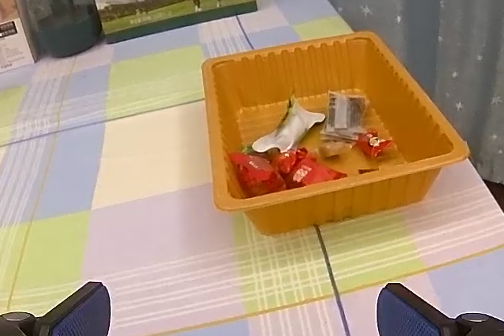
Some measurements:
(1) With the gripper camera view in mind, would the shallow orange plastic tray at (421, 99) be narrower than 53 centimeters?
Options: No | Yes
Solution: Yes
(2) If the robot picked up the shallow orange plastic tray at (421, 99), which horizontal direction would it need to carry it to reach the wrapped snacks?
Options: right | left
Solution: left
